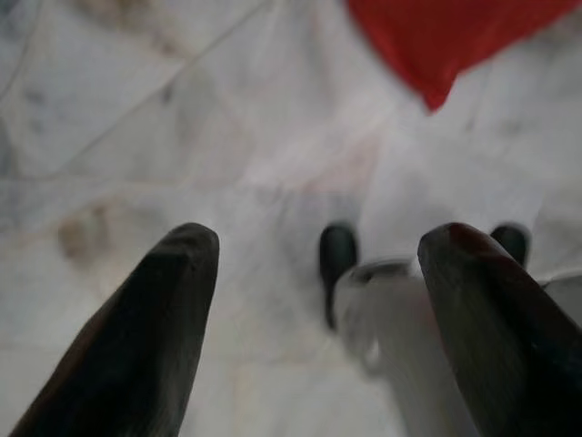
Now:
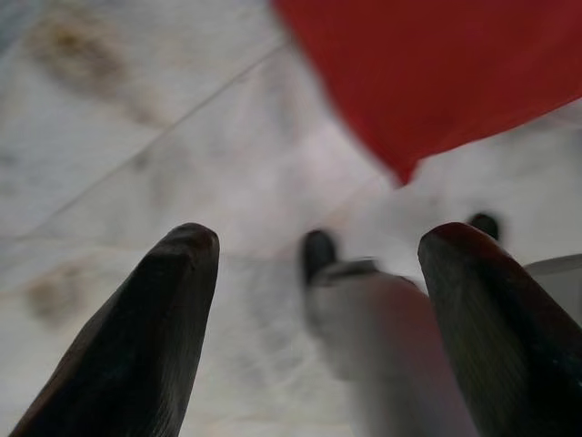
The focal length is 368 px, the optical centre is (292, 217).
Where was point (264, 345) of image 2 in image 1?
[293, 282]
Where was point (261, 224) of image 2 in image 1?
[288, 155]
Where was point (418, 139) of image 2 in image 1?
[452, 49]
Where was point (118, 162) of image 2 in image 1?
[144, 97]
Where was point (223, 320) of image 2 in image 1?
[250, 255]
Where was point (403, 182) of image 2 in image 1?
[433, 107]
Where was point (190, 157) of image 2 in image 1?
[215, 89]
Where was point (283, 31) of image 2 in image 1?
out of view
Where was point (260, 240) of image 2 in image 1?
[287, 172]
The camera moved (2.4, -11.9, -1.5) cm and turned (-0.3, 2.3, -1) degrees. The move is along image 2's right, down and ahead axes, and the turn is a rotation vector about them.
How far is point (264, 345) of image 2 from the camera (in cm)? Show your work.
Match in image 1: (293, 282)
Lens distortion: small
With the camera's turn undone = (293, 282) rotated by (0.3, -2.3, 1) degrees = (277, 280)
Disparity in y = 280 - 345 = -65 px
Pixels from centre = 280 - 217 = 63 px
Depth = (focal length * move down - pixels from centre * move ahead) / disparity = (368 * (-11.9) - 63 * (-1.5)) / (-65) = (-4379.2 - (-94.5)) / (-65) = -4284.7 / (-65) = 65.9 cm
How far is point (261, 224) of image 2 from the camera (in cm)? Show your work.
Match in image 1: (288, 155)
Lens distortion: small
With the camera's turn undone = (288, 155) rotated by (0.3, -2.3, 1) degrees = (274, 153)
Disparity in y = 153 - 224 = -71 px
Pixels from centre = 153 - 217 = -64 px
Depth = (focal length * move down - pixels from centre * move ahead) / disparity = (368 * (-11.9) - (-64) * (-1.5)) / (-71) = (-4379.2 - 96) / (-71) = -4475.2 / (-71) = 63.0 cm
